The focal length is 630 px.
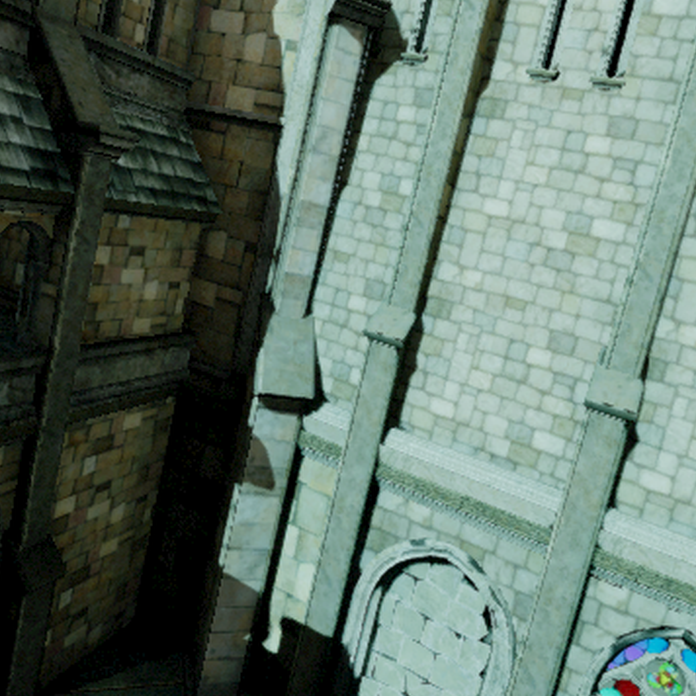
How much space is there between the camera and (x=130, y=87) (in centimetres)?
1035

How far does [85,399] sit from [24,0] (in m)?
5.75

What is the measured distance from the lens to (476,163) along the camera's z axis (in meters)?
9.61

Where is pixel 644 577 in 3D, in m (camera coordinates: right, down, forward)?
(4.05, 3.08, 8.67)

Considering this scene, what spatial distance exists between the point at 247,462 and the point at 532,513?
15.1ft

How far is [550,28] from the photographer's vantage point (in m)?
8.98

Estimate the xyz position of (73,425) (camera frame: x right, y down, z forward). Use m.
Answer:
(-4.17, 1.12, 9.93)

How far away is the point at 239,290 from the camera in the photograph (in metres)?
11.7

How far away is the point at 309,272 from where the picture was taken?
10.6 m

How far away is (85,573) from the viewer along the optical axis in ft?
37.1

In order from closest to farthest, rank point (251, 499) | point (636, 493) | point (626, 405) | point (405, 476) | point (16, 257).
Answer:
point (626, 405), point (636, 493), point (405, 476), point (251, 499), point (16, 257)

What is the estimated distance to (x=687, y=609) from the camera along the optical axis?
861cm

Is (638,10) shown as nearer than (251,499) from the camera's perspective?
Yes

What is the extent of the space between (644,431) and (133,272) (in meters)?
8.15

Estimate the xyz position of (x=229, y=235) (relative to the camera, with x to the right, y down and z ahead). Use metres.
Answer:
(-2.19, -2.15, 11.65)

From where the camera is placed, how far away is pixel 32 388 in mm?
9205

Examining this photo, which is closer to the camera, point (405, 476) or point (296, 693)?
point (405, 476)

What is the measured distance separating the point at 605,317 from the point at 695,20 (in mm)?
4337

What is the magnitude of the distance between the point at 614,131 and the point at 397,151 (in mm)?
3391

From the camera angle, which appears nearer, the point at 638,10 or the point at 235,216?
the point at 638,10

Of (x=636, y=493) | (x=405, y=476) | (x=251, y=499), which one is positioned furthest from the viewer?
(x=251, y=499)

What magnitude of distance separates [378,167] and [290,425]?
4.58 meters

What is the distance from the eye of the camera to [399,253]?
981 cm
